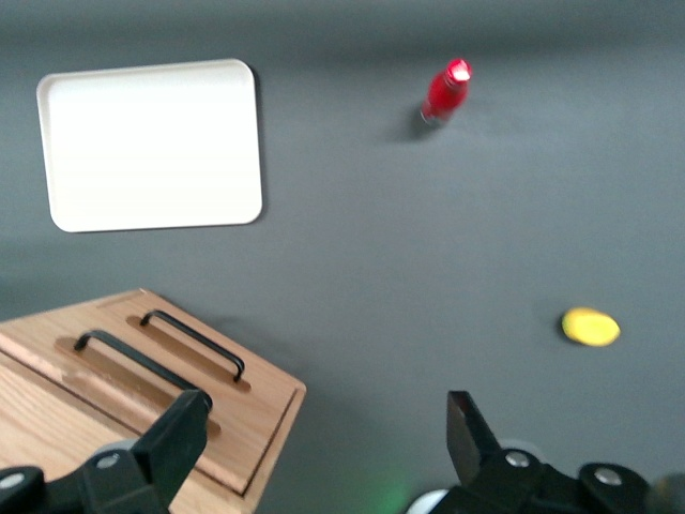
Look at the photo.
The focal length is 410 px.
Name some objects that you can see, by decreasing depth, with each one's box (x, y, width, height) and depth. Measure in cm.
1. white rectangular tray: [37, 59, 225, 173], 70.5 cm
2. yellow lemon: [561, 307, 60, 40], 64.8 cm
3. red bottle: [421, 59, 51, 66], 51.9 cm
4. wooden box: [0, 290, 306, 224], 37.1 cm

